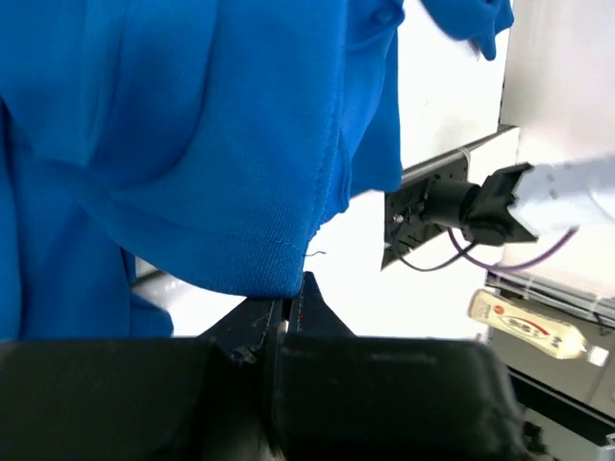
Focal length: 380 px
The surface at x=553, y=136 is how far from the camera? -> 65.0 centimeters
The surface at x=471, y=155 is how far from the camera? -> 58.3 centimeters
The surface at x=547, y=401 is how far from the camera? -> 276.0 centimeters
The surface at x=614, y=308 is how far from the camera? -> 63.4 centimeters
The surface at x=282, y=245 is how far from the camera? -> 12.8 centimeters
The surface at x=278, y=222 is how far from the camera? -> 13.1 centimeters
